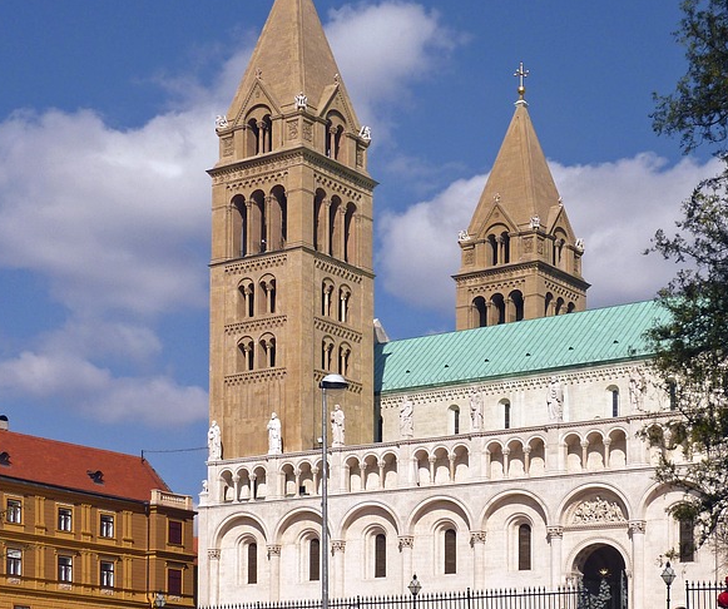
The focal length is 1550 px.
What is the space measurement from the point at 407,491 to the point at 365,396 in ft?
29.9

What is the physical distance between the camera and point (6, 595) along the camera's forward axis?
221ft

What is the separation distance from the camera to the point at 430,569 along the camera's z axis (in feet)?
232

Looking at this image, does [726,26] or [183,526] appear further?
[183,526]

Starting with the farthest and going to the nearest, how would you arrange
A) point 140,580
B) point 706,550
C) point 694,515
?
point 140,580 > point 706,550 > point 694,515

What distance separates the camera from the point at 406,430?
73.5m

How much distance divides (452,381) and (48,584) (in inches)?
902

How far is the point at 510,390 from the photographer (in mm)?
77780

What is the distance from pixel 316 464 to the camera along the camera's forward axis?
241 ft

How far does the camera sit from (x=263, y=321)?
78.4m

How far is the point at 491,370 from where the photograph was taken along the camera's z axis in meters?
79.1

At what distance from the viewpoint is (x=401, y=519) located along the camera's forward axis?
71.8m

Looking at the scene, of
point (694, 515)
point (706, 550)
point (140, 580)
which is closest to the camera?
point (694, 515)

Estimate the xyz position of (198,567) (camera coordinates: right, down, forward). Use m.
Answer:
(-8.31, 13.21, 78.59)

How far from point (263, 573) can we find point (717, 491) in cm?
5011

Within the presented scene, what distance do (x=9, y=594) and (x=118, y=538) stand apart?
8029mm

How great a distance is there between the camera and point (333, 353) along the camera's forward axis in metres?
78.6

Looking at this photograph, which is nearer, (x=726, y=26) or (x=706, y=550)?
(x=726, y=26)

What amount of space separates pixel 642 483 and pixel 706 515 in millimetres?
9638

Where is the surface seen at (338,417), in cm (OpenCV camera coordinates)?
(-121, 552, 7557)

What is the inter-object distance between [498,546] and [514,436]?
16.4 ft

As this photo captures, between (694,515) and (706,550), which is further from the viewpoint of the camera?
(706,550)

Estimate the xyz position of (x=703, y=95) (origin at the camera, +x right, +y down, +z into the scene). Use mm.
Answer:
(5812, -3571, 26221)
